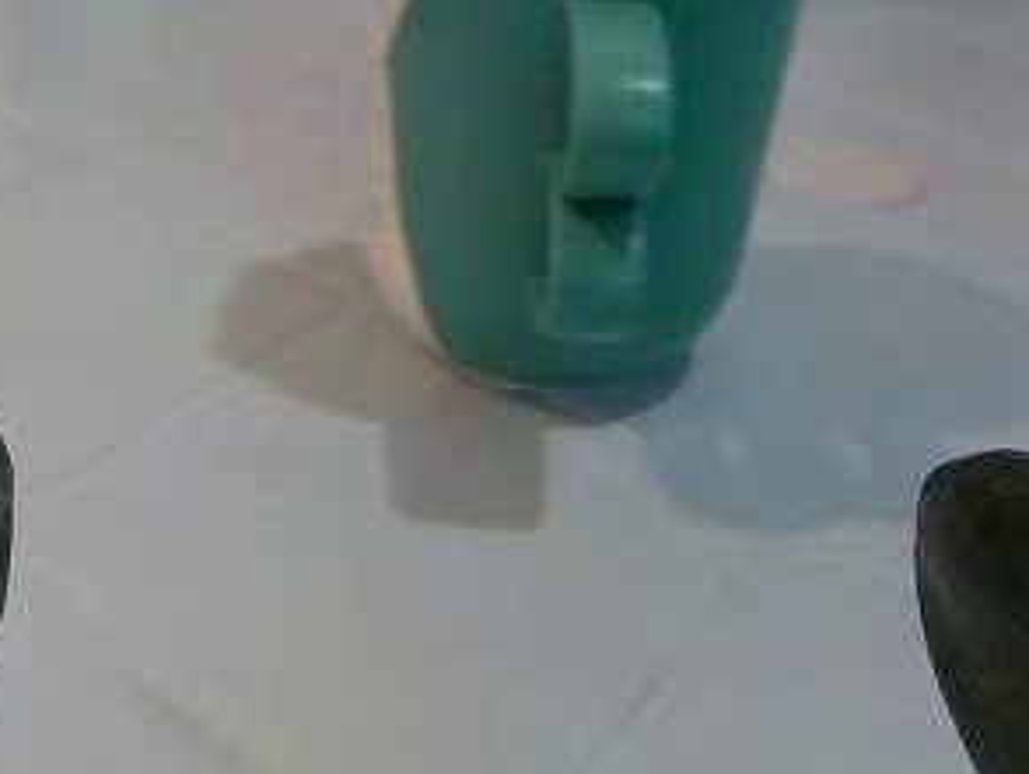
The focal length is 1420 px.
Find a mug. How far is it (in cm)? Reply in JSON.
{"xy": [589, 1], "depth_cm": 22.8}
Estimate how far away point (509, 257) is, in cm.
25.3
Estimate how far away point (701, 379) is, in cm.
29.7
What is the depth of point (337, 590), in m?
0.232
